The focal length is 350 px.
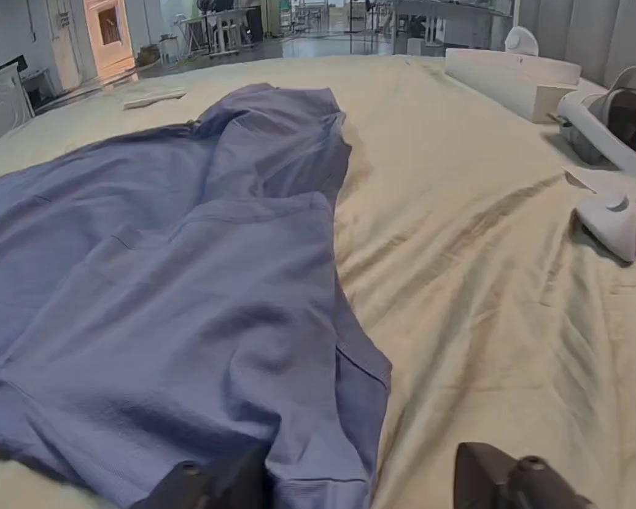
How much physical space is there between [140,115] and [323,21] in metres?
6.288

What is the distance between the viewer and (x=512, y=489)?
62 mm

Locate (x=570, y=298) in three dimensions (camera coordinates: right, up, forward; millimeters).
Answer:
(152, -23, 174)

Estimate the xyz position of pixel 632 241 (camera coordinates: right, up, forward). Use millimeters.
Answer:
(241, 20, 198)

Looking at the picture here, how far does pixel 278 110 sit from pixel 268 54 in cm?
483.8

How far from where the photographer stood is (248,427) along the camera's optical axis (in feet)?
0.364

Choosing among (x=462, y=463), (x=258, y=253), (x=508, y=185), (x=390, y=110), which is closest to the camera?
(x=462, y=463)

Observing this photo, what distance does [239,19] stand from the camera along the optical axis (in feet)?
16.680

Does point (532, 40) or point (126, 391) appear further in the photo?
point (532, 40)

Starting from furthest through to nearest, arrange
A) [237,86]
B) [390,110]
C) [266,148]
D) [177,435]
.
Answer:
[237,86] > [390,110] > [266,148] > [177,435]

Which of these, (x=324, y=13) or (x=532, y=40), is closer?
(x=532, y=40)

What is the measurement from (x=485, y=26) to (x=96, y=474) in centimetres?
399.6

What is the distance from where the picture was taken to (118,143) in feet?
1.447

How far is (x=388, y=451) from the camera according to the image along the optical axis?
0.120 m

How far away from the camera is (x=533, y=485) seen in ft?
0.193

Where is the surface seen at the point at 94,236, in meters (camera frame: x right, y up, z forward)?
(-0.195, 0.022, 0.270)

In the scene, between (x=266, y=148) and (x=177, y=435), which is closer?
(x=177, y=435)

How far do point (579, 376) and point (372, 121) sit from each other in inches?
14.39

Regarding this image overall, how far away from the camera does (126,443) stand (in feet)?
0.362

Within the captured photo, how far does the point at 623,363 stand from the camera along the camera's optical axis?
5.27 inches

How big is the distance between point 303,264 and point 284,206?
0.218 ft

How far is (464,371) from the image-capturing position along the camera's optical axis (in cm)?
14.6

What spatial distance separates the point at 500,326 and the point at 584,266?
9.8 centimetres
